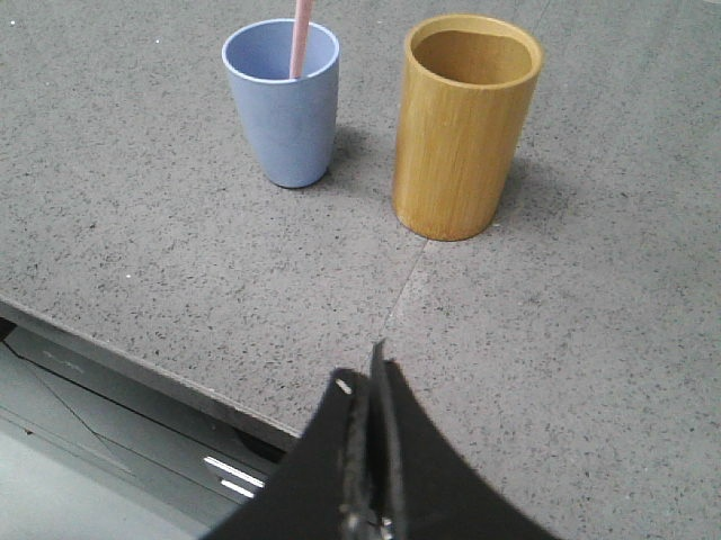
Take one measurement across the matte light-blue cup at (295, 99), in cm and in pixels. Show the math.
True span ≈ 7.1 cm
Edge pixels: (240, 115), (337, 88)
Apparent span = √((337 − 240)² + (115 − 88)²) = 101 px
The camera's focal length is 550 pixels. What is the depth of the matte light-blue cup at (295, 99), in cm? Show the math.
Depth = focal length × true span / apparent span = 550 × 7.1 / 101 = 38.7 cm
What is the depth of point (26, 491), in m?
1.13
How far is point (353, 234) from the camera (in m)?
0.41
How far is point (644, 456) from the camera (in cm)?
31.0
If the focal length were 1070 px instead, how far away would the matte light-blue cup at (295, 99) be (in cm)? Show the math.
Depth = focal length × true span / apparent span = 1070 × 7.1 / 101 = 75.2 cm
